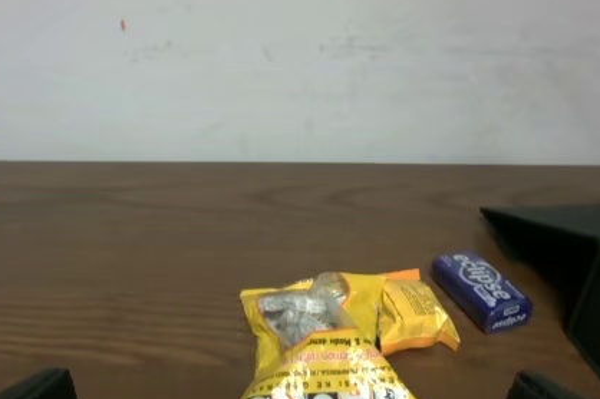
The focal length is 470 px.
1. To push the yellow packet near (415,322) off the farther of the photo's left and right edges, which side of it do I poke, left or right?
right
2. Which way should the yellow packet near (415,322) slide to reach the farther side edge of the photo, right or left?
left
